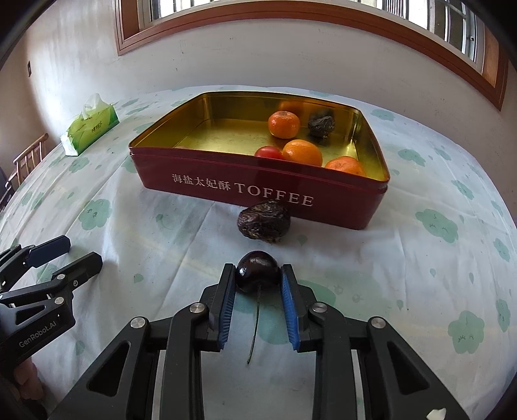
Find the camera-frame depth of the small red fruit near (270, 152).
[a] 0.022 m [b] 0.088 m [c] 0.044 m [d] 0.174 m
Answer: d
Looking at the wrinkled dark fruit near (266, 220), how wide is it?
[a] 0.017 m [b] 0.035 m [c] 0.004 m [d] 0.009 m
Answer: b
